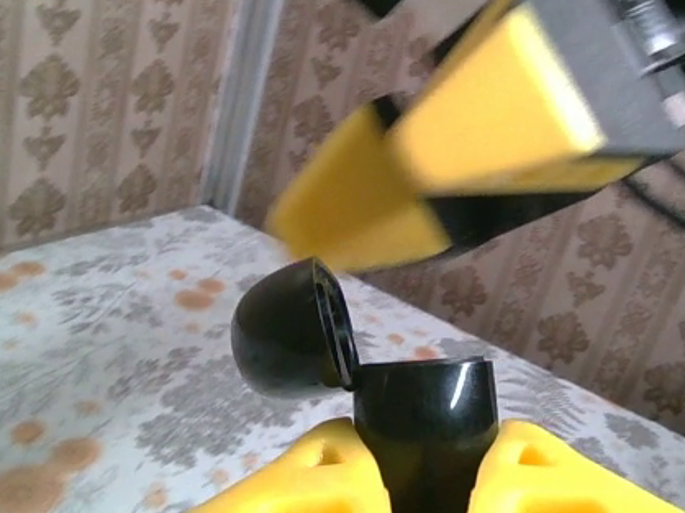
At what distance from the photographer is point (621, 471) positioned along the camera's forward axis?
0.596m

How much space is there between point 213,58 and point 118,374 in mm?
486

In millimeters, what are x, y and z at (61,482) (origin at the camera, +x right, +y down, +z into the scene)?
(-182, 147, 444)

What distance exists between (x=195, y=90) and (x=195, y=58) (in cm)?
4.5

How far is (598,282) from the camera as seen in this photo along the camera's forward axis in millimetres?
748

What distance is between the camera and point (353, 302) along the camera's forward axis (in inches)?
30.57

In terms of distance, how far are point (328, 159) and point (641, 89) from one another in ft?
0.320

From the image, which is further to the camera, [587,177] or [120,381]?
[120,381]

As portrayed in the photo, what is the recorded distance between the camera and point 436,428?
0.268 feet

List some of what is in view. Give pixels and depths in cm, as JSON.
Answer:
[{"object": "charging case", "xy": [420, 433], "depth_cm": 8.2}]

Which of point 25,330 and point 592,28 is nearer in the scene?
point 592,28

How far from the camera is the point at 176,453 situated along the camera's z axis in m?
0.491

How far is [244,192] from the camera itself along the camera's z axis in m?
0.984

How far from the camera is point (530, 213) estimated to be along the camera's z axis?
21.0cm

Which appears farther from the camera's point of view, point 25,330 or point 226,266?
point 226,266

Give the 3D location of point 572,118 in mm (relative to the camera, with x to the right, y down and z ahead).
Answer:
(46, -28, 123)

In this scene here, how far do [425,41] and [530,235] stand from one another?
277 millimetres

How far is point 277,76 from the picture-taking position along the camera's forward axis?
2.973 ft
